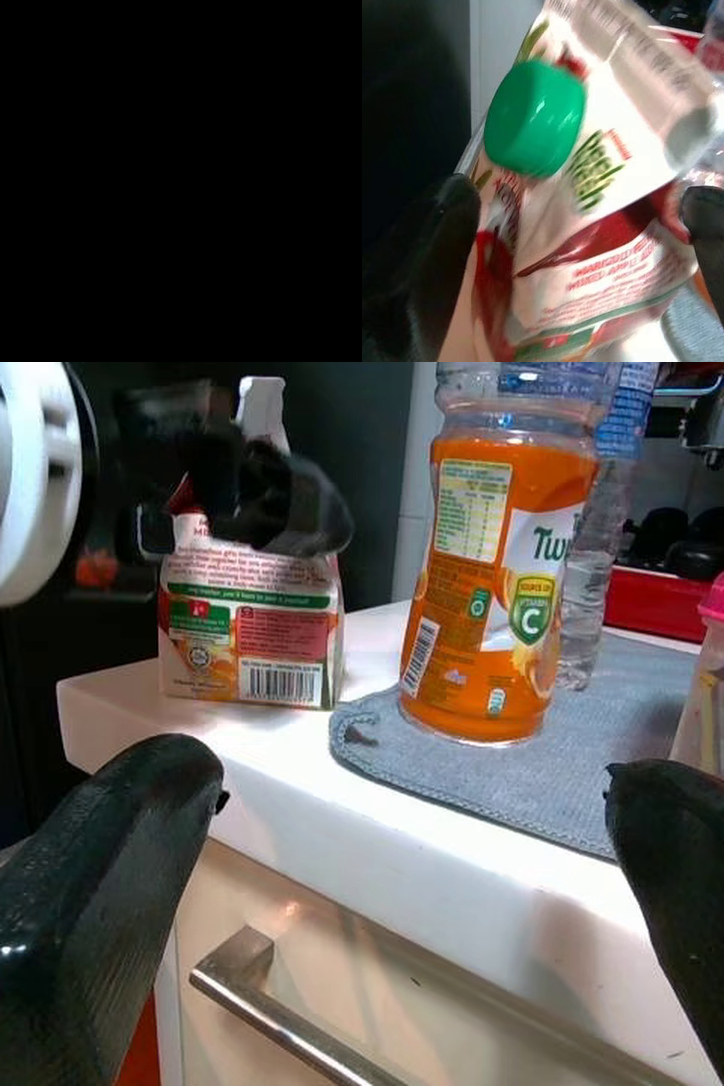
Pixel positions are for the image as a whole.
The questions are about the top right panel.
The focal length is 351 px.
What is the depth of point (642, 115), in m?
0.08
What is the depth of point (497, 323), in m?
0.11
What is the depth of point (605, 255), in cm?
9.3
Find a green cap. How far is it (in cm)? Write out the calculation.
Location: (535, 118)
Opposite edges: (512, 170), (558, 66)
Size in pixels = √((558 − 512)² + (170 − 66)²) = 114 px
True size ≈ 3.0 cm
Depth = focal length × true size / size in pixels = 351 × 3.0 / 114 = 9.2 cm
